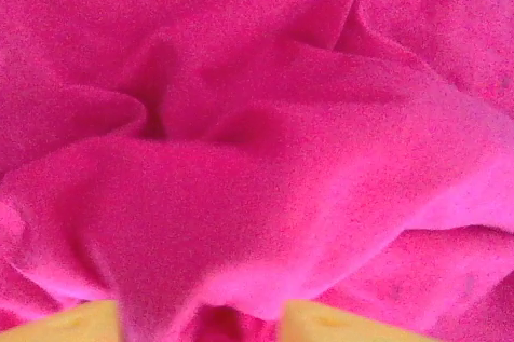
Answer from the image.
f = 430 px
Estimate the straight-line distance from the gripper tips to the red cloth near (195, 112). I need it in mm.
76
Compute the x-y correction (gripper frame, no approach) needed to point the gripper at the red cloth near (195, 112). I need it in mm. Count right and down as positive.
-1, -23
